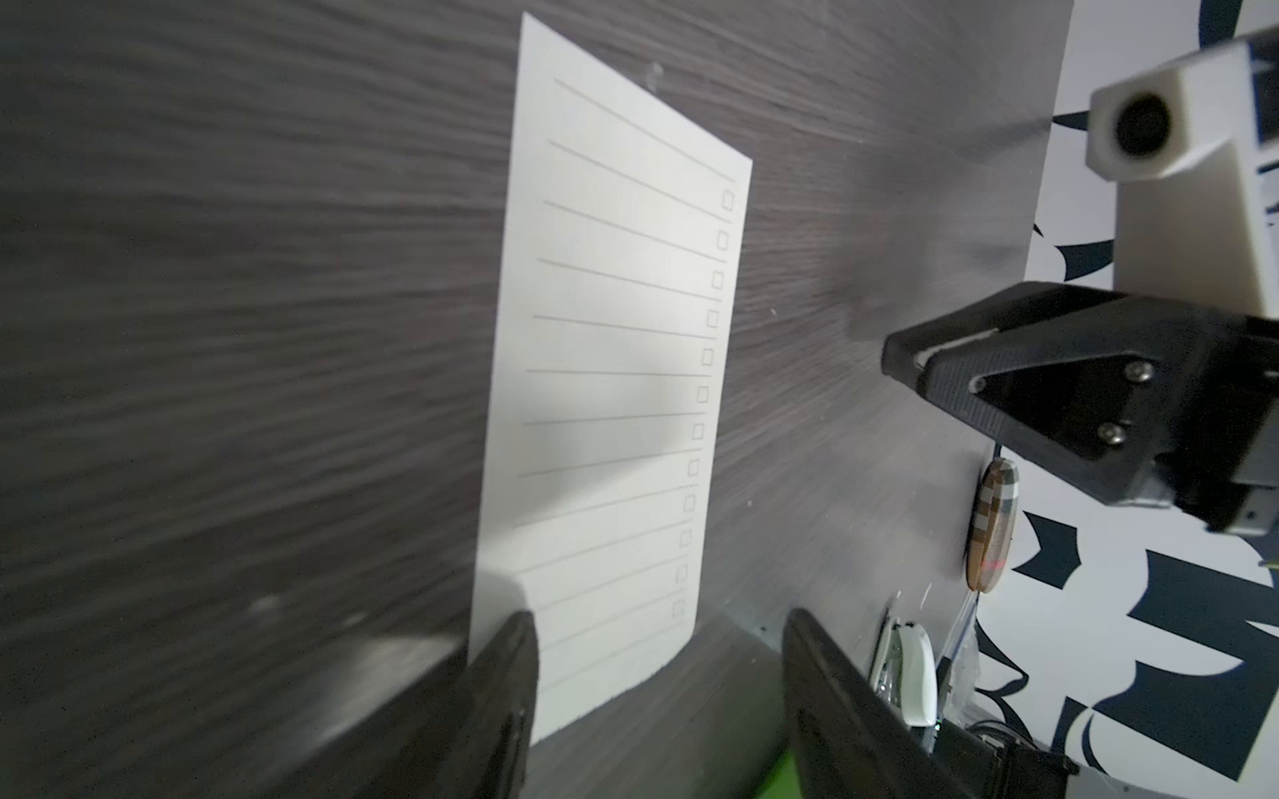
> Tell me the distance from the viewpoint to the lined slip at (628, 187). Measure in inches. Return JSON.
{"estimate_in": 3.8}
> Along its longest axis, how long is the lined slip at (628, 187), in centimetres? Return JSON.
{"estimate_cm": 14.0}
